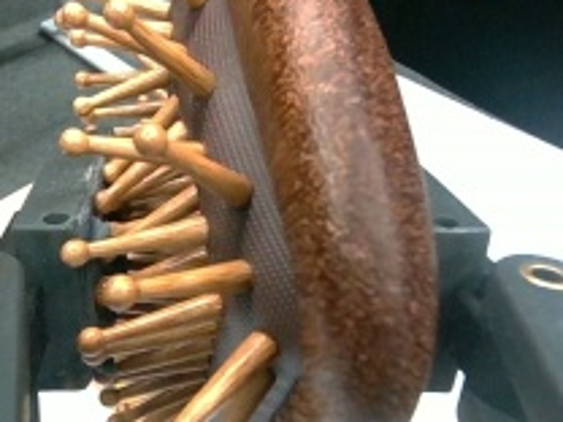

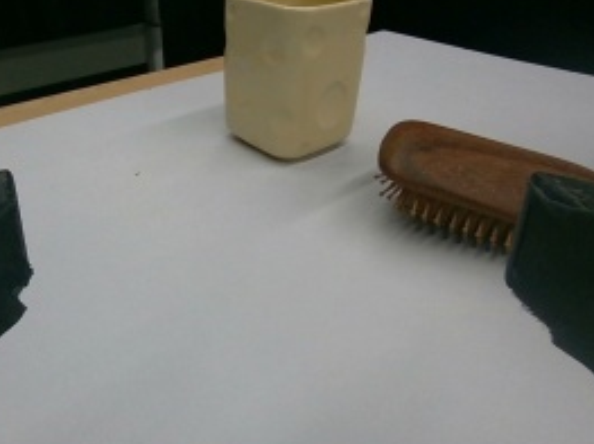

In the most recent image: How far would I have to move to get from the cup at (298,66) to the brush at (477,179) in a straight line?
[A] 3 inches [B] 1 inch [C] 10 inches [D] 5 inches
[D]
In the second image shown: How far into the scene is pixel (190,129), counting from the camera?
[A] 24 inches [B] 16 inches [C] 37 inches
[B]
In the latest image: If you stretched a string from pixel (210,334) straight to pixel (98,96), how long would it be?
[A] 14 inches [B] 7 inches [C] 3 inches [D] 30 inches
[A]
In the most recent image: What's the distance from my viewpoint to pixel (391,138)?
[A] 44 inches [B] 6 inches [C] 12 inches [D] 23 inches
[C]
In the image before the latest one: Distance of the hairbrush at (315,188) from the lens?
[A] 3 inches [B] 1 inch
[A]
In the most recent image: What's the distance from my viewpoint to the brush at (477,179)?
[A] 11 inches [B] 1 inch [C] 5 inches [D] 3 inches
[A]
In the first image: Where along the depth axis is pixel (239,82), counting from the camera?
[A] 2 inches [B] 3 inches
[B]
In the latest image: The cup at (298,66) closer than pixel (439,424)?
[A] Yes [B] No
[B]
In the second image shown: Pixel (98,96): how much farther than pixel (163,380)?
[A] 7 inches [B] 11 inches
[B]
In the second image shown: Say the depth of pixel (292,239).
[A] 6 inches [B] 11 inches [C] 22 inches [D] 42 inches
[B]
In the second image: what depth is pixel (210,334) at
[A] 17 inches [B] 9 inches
[B]
